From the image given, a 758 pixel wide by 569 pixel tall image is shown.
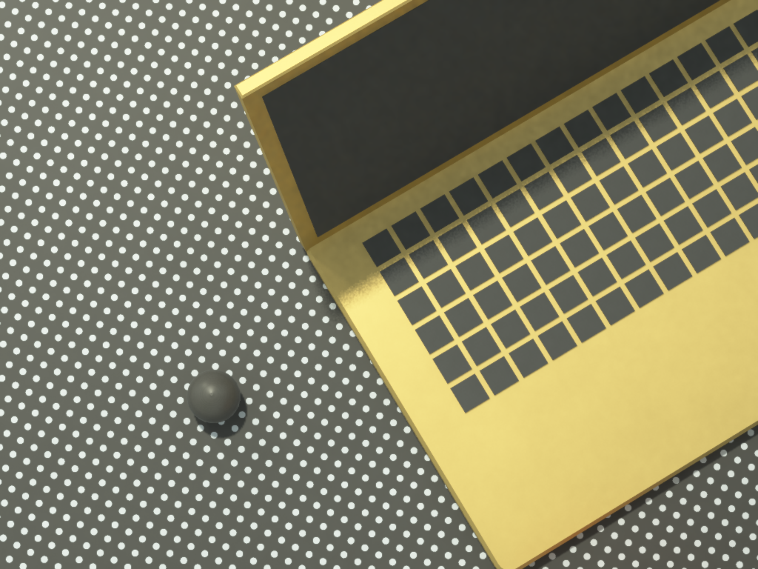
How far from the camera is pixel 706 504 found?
1042mm

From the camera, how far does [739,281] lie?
104.8 cm

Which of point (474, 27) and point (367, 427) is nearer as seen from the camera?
point (474, 27)

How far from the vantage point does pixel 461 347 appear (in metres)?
1.041

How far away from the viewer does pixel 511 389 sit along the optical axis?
3.405 ft

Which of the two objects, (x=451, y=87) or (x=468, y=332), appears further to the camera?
(x=468, y=332)

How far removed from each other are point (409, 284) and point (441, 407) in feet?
0.231

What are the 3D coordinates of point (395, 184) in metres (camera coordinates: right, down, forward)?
(0.009, -0.055, 1.036)

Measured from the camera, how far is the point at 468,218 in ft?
3.449

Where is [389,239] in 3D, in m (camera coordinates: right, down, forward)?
(0.006, -0.025, 1.048)

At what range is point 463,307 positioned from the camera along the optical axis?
1043 mm

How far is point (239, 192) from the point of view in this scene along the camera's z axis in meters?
1.064

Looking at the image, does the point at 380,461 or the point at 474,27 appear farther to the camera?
the point at 380,461

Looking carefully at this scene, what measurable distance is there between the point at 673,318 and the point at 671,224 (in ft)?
0.173

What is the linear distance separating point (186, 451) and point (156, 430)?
20 mm

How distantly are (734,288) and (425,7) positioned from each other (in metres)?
0.275

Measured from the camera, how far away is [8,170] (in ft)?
3.493
